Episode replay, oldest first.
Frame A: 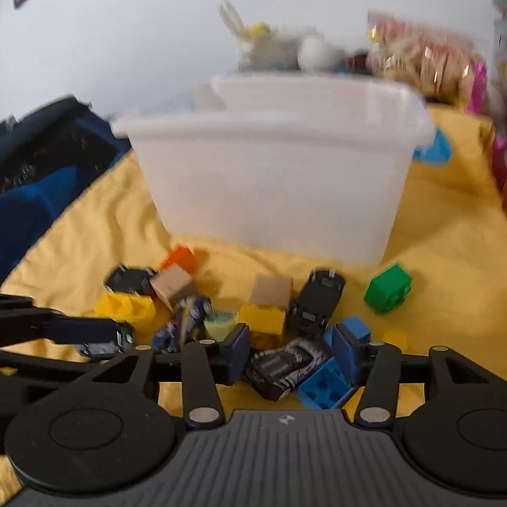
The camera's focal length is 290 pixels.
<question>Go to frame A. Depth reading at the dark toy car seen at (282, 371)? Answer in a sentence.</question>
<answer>The dark toy car seen at (282, 371) sits about 16.9 cm away.</answer>
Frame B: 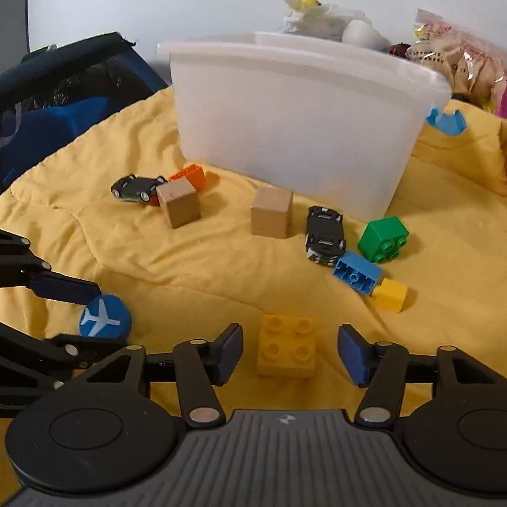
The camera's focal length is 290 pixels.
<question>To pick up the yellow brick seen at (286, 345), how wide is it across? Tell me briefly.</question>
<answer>3.3 cm</answer>
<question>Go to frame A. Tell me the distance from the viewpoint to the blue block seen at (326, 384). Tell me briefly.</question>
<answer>Roughly 17.4 cm.</answer>
